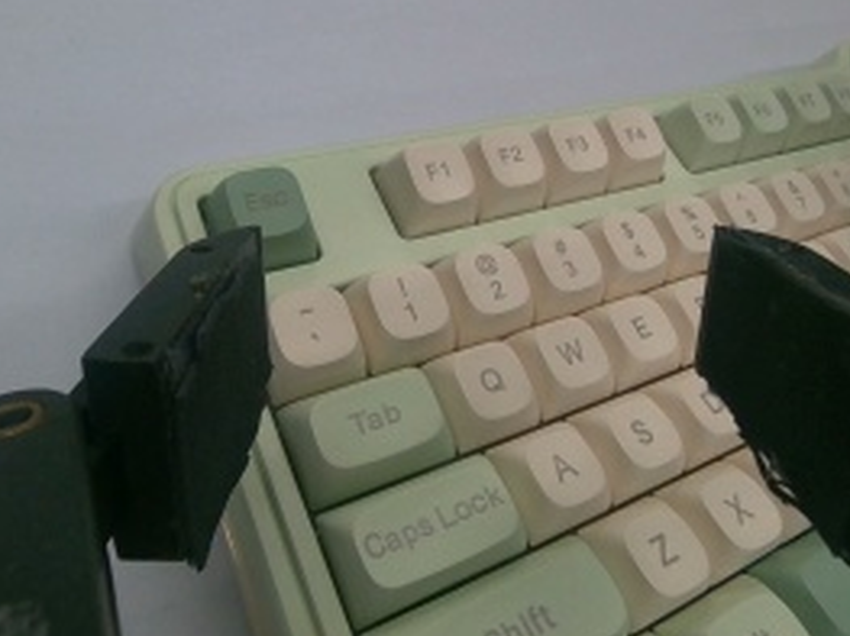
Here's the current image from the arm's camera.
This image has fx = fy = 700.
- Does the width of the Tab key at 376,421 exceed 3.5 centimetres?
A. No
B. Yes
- A. No
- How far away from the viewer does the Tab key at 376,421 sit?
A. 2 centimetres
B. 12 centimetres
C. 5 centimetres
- B. 12 centimetres
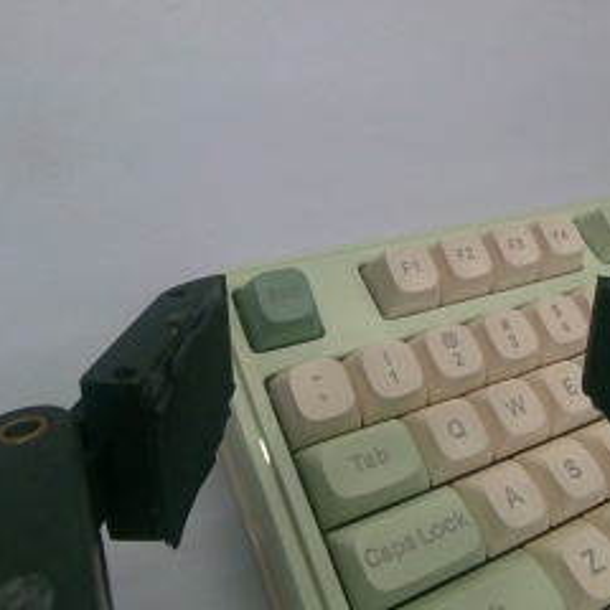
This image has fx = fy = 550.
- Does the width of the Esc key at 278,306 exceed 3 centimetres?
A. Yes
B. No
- B. No
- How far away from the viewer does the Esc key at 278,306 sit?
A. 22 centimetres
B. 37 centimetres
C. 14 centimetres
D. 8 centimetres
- C. 14 centimetres
